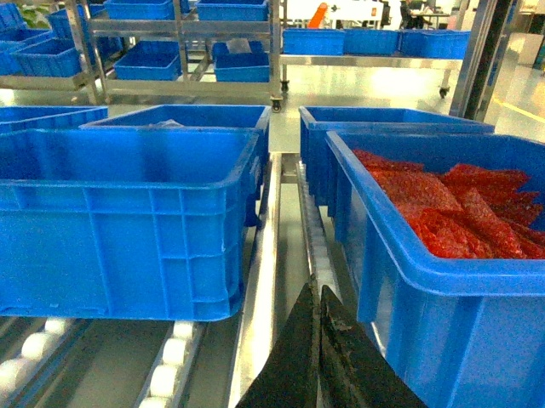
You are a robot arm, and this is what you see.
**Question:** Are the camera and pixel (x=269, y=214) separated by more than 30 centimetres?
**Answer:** Yes.

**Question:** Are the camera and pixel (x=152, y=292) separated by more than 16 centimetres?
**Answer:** Yes.

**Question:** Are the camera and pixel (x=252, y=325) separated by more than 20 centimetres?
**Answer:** Yes.

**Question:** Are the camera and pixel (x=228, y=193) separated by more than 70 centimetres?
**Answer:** No.

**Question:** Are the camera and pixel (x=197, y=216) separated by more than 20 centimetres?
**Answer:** Yes.

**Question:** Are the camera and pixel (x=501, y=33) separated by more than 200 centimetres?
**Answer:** No.

